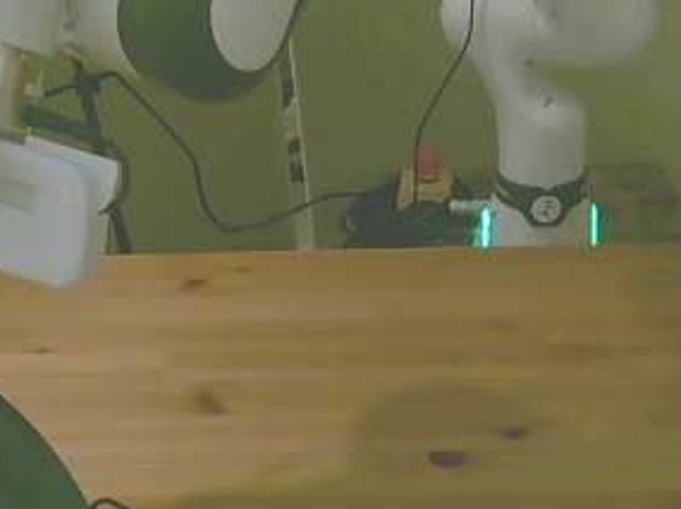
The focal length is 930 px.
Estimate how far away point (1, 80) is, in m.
0.511
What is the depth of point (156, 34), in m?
0.508
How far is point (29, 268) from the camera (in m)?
0.534
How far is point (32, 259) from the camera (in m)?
0.532
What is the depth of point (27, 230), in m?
0.530
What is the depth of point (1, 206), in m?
0.530
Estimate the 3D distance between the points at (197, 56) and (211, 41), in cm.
1.2
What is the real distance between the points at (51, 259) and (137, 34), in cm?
13.5
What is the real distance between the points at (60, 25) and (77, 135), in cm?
7.6
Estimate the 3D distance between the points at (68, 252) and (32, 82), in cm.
9.8
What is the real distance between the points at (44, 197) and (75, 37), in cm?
10.7
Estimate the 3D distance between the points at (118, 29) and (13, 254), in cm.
14.1
